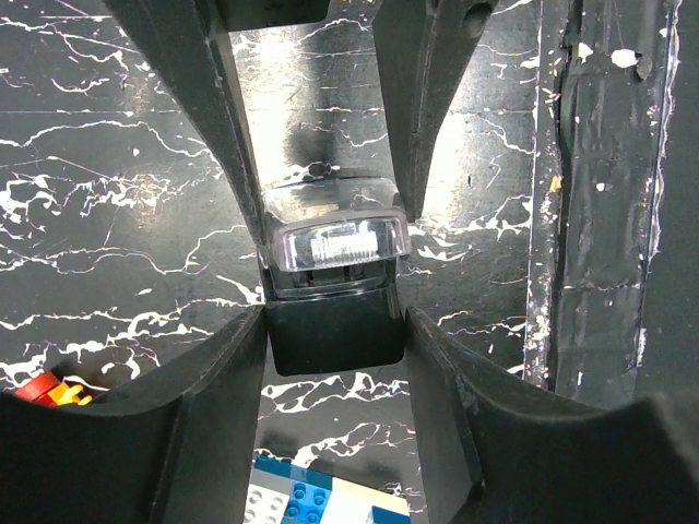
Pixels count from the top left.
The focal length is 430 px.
Along the optical axis, what's the offset from the spot at pixel (172, 475) to the spot at pixel (463, 254)? Answer in a sentence.
Answer:
Subtracting the depth of the spot at pixel (172, 475) from that of the spot at pixel (463, 254) gives 26.0 centimeters.
So is the spot at pixel (357, 382) further from the camera than 14 centimeters, would you say? Return a boolean.
Answer:
true
Guess how far the spot at pixel (599, 158) is from the lens. Answer in a sentence.
Answer:
Seen from the camera, the spot at pixel (599, 158) lies at a depth of 31.4 centimeters.
